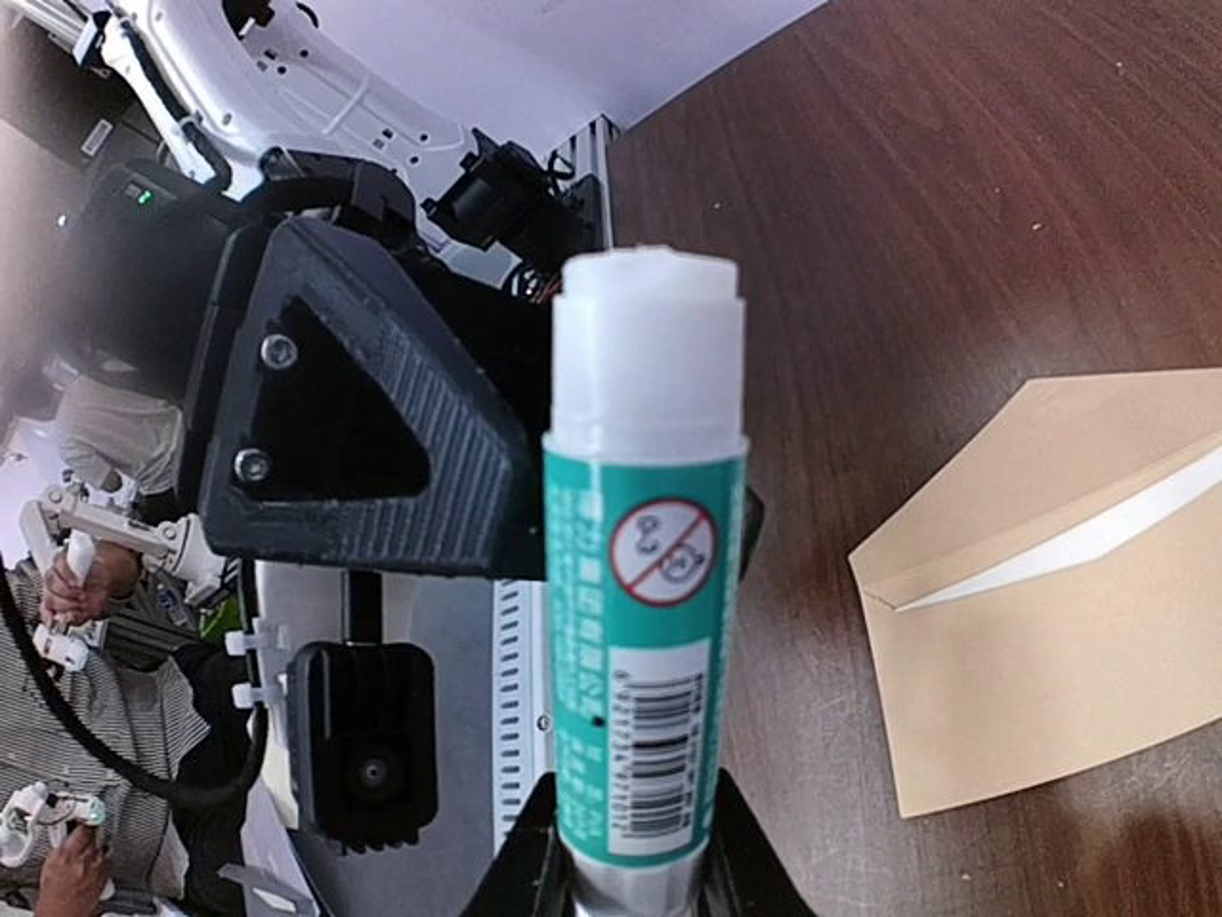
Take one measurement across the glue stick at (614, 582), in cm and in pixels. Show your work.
Real size ~ 1.8 cm
Opposite edges: (548, 582), (736, 582)
Size in pixels = 736 - 548 = 188 px
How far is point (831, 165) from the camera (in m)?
0.407
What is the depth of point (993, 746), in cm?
21.9
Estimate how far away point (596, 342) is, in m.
0.054
